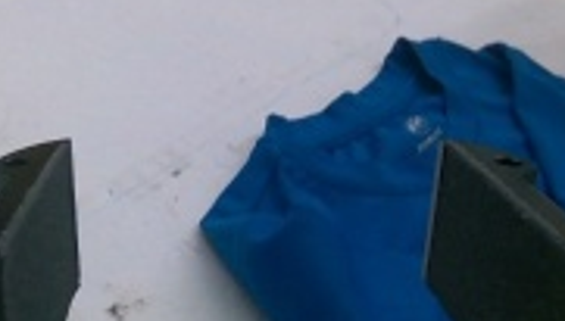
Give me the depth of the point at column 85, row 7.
372 millimeters.

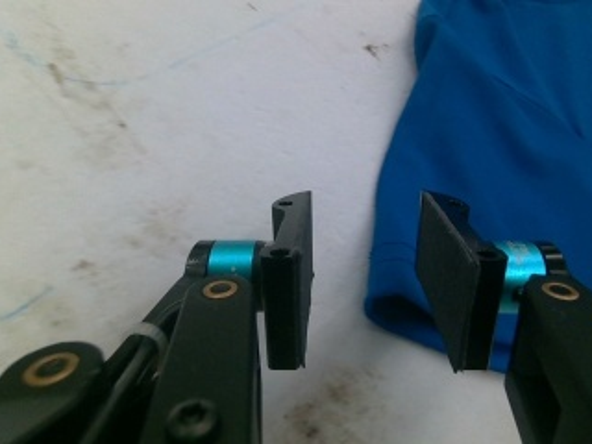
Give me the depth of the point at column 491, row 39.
199 millimeters.

